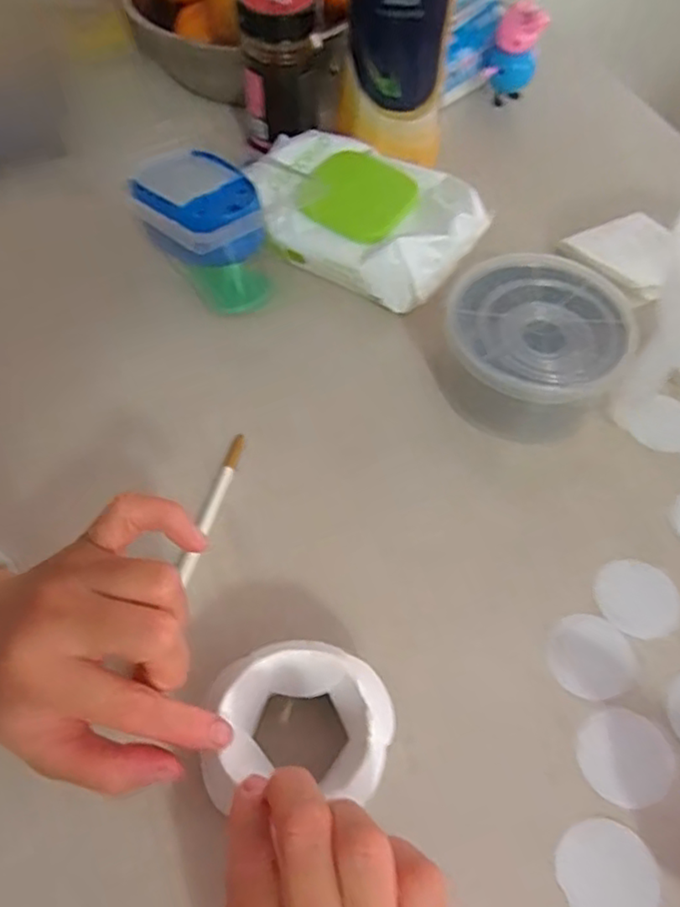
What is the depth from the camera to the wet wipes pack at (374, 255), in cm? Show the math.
Edge pixels: (249, 166), (459, 266)
Real span parallel to the image plane ≈ 17.8 cm
Span in the image = sqrt((459 - 249)^2 + (266 - 166)^2) = 233 px
Focal length ≈ 640 px
Distance from the camera = focal length * real span / span in the image = 640 * 17.8 / 233 = 48.9 cm
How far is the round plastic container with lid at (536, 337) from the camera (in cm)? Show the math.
Edge pixels: (434, 356), (632, 356)
Real span parallel to the image plane ≈ 13.4 cm
Span in the image = 632 - 434 = 198 px
Distance from the camera = focal length * real span / span in the image = 640 * 13.4 / 198 = 43.3 cm
